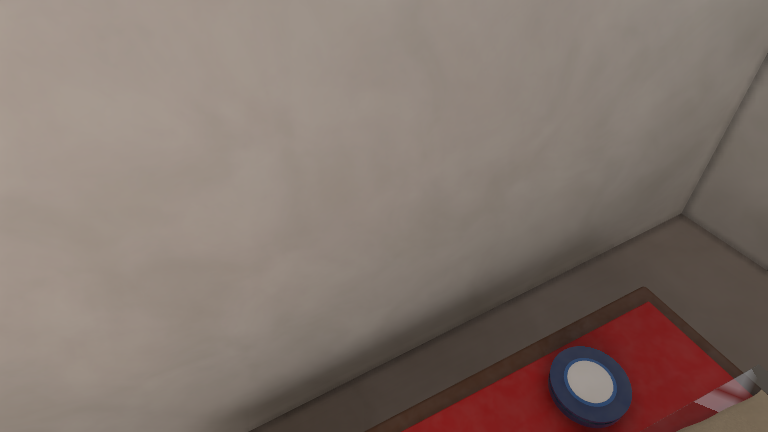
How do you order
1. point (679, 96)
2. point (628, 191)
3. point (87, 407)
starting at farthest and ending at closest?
point (628, 191) > point (679, 96) > point (87, 407)

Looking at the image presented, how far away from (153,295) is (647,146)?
1.899 metres

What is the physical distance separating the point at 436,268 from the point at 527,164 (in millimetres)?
542

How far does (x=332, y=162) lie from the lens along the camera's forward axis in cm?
99.0

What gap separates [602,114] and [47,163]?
1573 millimetres

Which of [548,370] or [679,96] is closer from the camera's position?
[548,370]

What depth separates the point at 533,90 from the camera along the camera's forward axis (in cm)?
108.9

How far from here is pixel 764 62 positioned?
56.00 inches

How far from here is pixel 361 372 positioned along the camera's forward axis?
1.861 metres

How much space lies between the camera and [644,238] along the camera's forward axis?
2.019 metres

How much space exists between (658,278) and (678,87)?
3.288 ft

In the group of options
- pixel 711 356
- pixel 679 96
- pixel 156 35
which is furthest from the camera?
pixel 679 96

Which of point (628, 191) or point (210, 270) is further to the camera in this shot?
point (628, 191)

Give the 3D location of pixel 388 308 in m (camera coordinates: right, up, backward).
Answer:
(0.019, -0.401, -1.567)

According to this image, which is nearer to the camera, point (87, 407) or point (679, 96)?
point (87, 407)

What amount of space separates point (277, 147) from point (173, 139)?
22.5 cm

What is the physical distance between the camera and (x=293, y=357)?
1.537 metres

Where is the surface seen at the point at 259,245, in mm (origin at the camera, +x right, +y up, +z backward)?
(-372, -88, -1081)

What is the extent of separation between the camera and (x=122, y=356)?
1.164m

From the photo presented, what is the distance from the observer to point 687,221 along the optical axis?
202.7 centimetres

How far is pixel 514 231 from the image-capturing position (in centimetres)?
154.6

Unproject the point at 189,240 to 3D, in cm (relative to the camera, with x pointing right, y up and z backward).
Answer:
(-52.7, -6.6, -98.0)

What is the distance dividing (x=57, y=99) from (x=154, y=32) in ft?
0.735
